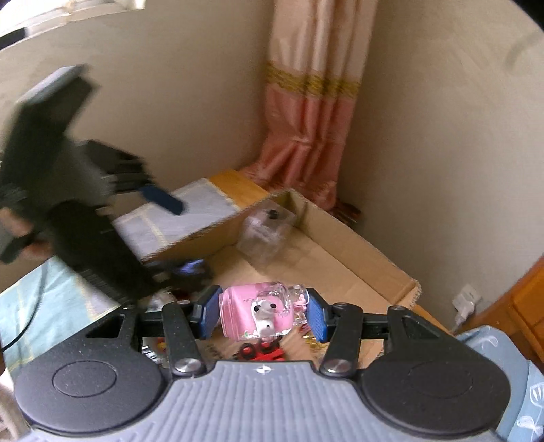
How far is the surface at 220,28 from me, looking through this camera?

44.9 centimetres

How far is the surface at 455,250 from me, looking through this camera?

66.3 centimetres

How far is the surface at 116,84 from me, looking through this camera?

41.1 centimetres

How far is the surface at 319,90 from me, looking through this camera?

51.5 centimetres

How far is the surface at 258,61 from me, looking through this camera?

57.2 centimetres

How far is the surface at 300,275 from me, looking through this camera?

35.7 centimetres

